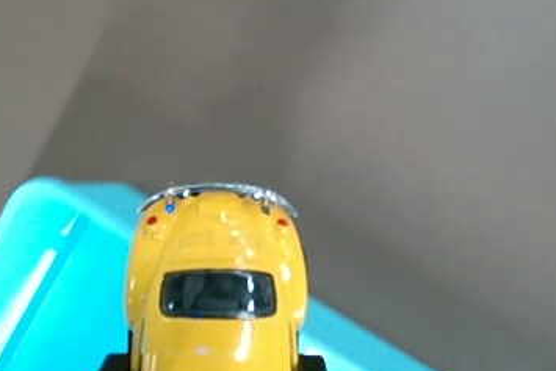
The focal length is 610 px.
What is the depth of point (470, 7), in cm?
32.7
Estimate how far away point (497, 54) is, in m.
0.33
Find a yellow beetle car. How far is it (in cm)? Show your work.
Pixel: (216, 262)
Edge pixels: (132, 362), (296, 365)
Size in the image = sqrt((296 - 132)**2 + (365 - 362)**2) = 164 px
True size ~ 4.0 cm
Distance = focal length * true size / size in the image = 610 * 4.0 / 164 = 14.9 cm
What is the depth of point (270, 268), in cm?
14.8
